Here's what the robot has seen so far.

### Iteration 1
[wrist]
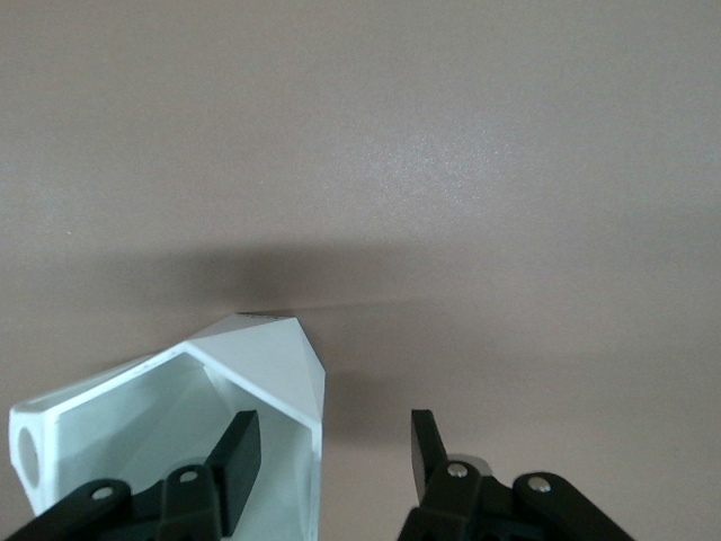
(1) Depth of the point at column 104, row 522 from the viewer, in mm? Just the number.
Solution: 99
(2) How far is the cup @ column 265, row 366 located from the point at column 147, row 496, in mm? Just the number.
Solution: 52
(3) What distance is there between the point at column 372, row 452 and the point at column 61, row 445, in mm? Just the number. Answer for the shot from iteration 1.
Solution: 134
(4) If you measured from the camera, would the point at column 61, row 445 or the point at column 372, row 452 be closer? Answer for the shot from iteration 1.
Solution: point at column 61, row 445

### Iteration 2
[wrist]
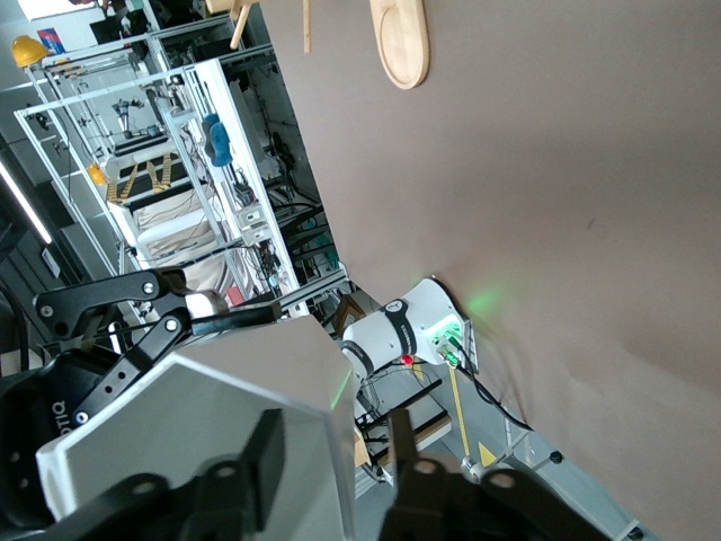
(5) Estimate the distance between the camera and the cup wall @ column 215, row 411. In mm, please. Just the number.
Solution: 188
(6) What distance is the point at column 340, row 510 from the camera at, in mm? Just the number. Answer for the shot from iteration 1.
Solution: 219
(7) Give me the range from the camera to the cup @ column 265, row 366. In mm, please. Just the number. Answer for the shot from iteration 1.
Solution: 151
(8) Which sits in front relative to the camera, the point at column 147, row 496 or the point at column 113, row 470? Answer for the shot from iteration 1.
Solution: point at column 147, row 496
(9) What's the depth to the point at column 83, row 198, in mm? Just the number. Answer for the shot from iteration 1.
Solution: 205
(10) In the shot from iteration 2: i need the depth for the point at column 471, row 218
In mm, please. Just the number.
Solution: 780
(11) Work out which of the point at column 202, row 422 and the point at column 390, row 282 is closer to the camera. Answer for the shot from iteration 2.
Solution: point at column 202, row 422
